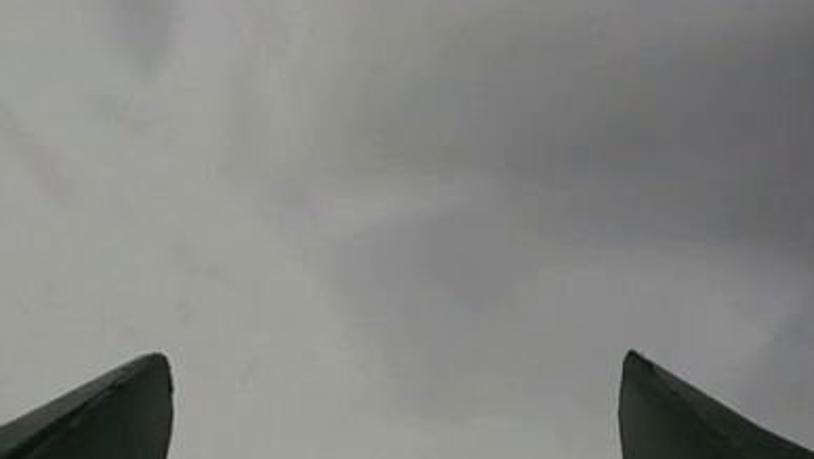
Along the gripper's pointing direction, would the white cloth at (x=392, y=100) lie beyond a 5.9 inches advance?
no
